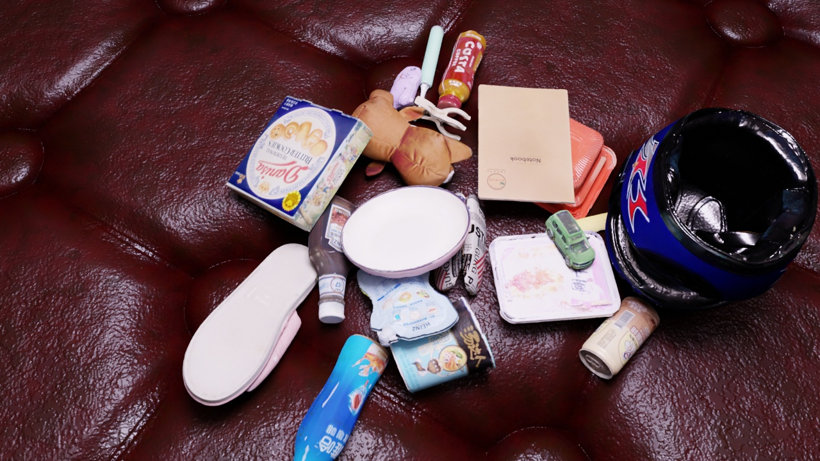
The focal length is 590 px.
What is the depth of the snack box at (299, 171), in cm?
91.1
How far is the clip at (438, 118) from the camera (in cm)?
100.5
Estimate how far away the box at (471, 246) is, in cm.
90.3
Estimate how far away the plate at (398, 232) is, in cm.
86.2
